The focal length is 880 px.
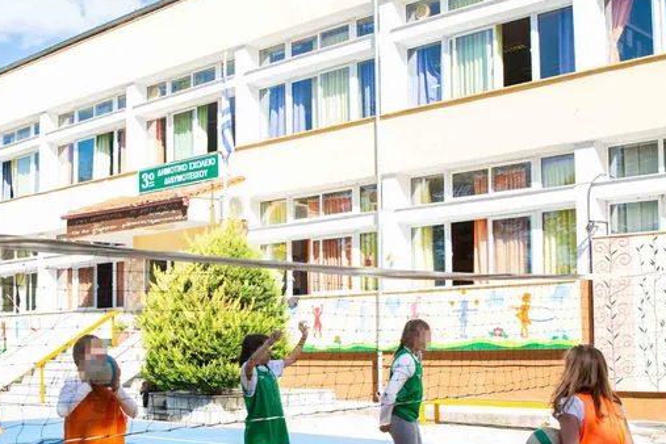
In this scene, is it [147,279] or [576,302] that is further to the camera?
[147,279]

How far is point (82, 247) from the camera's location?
5401 millimetres

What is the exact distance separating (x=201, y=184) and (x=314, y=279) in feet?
14.0

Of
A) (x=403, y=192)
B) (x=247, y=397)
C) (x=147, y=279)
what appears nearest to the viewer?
(x=247, y=397)

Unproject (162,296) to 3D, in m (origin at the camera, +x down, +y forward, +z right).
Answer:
(1.41, 16.54, -3.25)

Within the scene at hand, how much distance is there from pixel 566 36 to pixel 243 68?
8246 mm

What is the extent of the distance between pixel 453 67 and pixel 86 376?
1396cm

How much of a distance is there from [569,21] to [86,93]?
1477 cm

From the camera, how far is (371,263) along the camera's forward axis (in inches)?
763

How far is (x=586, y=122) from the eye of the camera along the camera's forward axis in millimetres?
16221

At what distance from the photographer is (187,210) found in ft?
70.3

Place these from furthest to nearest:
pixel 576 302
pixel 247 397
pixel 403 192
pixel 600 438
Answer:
pixel 403 192, pixel 576 302, pixel 247 397, pixel 600 438

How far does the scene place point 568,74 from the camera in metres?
16.5

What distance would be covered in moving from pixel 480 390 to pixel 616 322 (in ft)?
9.34

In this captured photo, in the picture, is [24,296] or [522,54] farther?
[24,296]

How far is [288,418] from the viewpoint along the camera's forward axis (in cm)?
1593

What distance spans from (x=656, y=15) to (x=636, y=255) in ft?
14.2

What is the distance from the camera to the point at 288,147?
820 inches

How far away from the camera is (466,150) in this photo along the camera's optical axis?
1776cm

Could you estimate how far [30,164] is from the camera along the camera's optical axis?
28.7 metres

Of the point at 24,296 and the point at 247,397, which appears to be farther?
the point at 24,296

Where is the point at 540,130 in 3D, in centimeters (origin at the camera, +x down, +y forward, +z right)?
(-166, 1678, 382)

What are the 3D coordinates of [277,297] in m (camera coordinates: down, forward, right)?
(1.50, 17.31, -1.10)
